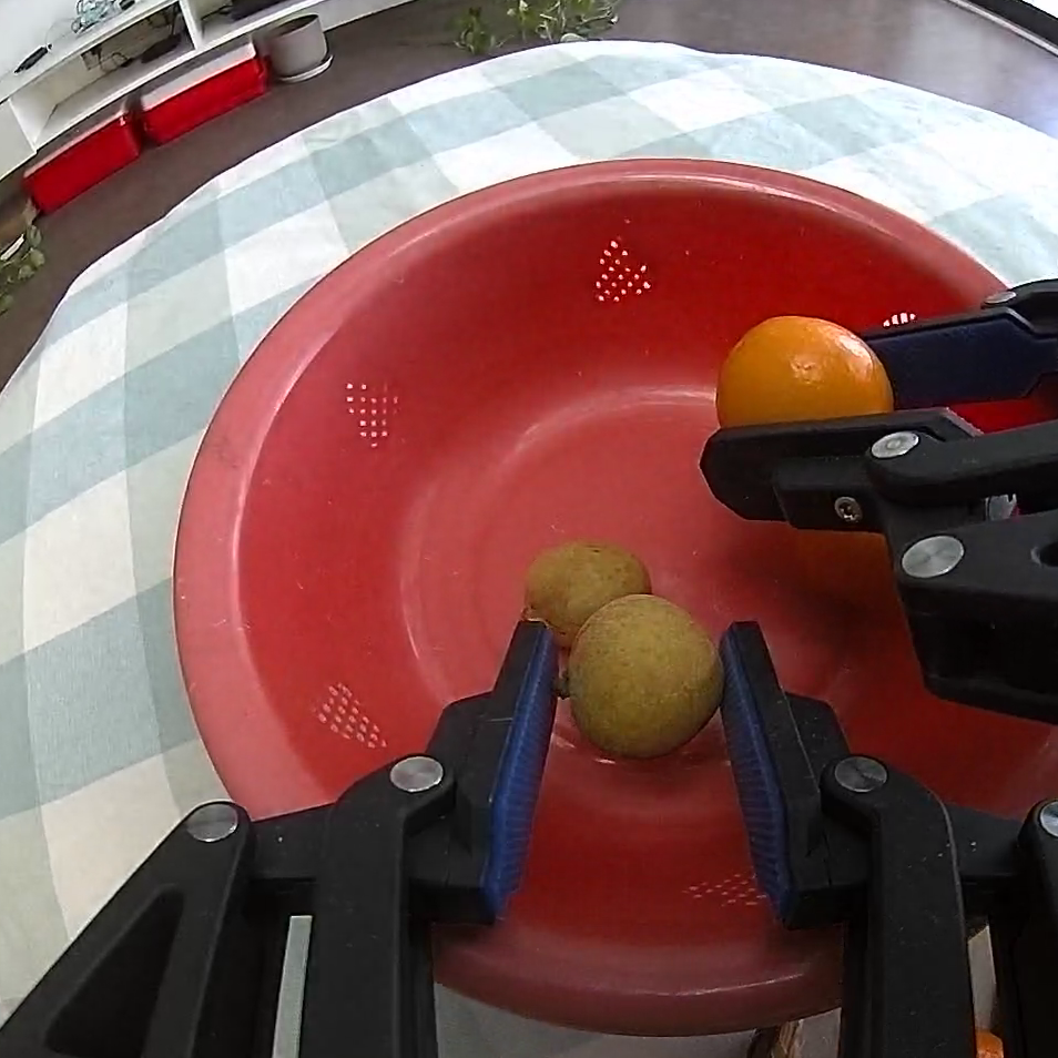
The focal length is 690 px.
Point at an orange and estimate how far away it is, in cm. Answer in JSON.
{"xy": [794, 367], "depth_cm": 13.0}
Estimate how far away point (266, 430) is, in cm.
13.7
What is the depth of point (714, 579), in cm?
16.9
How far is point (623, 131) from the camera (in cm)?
29.4
